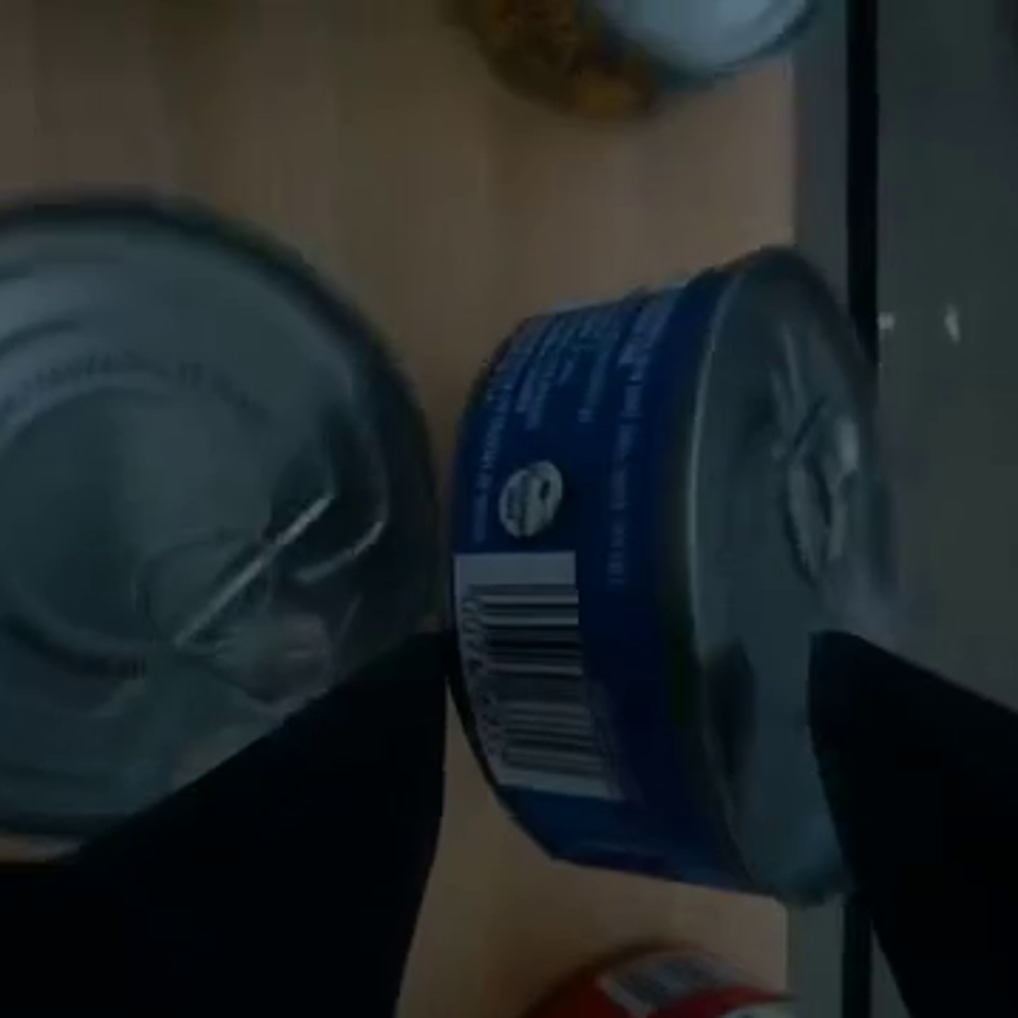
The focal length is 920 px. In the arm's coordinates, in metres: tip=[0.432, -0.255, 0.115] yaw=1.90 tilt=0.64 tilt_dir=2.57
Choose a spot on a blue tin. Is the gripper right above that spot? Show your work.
Blue tin: at (662, 568)
Going straight down, the gripper lands at: (624, 669)
Offset right in the picture ≈ -0.006 m (measured in the arm's xy plane; from this camera angle, the point appears right of the landing spot)
Offset up in the picture ≈ 0.013 m
Picture right, in the arm's axes = (cos(yaw), sin(yaw)) = (cos(1.90), sin(1.90)) = (-0.323, 0.946)
Picture up, in the arm's axes = (-sin(yaw), cos(yaw)) = (-0.946, -0.323)
Move = offset right × picture right + offset up × picture up = -0.006 × (-0.323, 0.946) + 0.013 × (-0.946, -0.323) = (-0.010, -0.010) m
Target = tip + move = (0.432, -0.255) + (-0.010, -0.010) = (0.422, -0.265) m
Length of the move = √((-0.010)² + (-0.010)²) = 0.014 m
Lined up (within 0.02 m)? 0.014 < 0.02, so yes
